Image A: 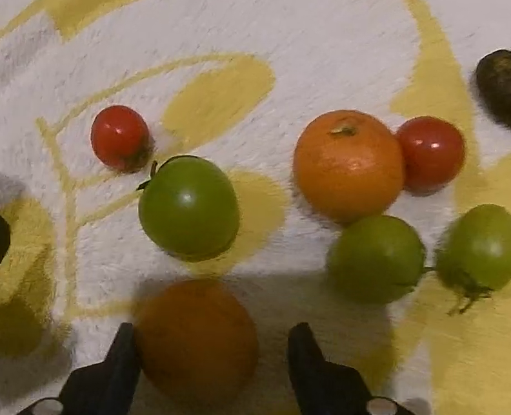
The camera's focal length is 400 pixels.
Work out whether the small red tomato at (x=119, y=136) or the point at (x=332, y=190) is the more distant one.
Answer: Farther: the small red tomato at (x=119, y=136)
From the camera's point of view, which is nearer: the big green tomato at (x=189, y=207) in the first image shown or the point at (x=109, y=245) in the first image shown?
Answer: The big green tomato at (x=189, y=207) in the first image shown, it seems.
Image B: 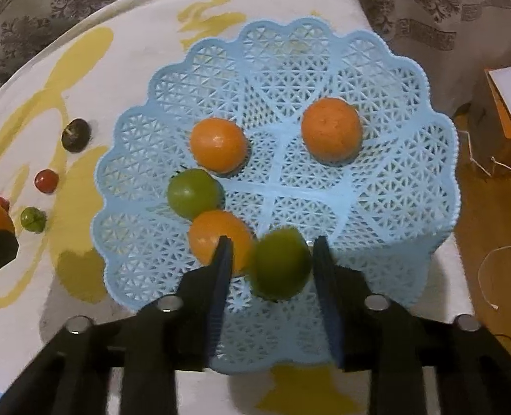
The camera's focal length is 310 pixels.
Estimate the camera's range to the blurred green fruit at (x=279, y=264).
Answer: Its depth is about 113 millimeters.
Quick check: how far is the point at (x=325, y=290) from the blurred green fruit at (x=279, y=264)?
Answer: Estimated: 26 millimeters.
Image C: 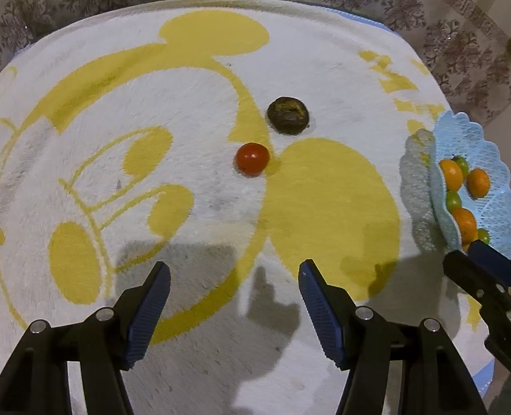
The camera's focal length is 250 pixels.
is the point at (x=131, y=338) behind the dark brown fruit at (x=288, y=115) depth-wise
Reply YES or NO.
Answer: NO
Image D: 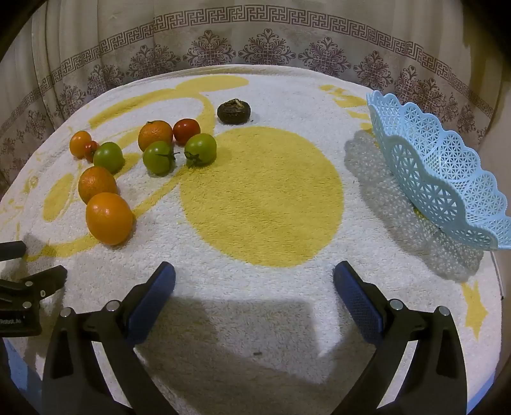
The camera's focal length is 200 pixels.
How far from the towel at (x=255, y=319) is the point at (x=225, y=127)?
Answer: About 191 millimeters apart.
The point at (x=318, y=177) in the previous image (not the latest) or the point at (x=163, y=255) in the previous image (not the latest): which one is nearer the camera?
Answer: I'd say the point at (x=163, y=255) in the previous image (not the latest).
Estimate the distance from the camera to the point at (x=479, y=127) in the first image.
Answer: Maybe 151 millimeters.
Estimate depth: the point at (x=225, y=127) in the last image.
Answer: It's roughly 206 millimeters from the lens.
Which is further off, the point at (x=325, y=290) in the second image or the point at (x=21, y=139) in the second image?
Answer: It's the point at (x=21, y=139) in the second image.
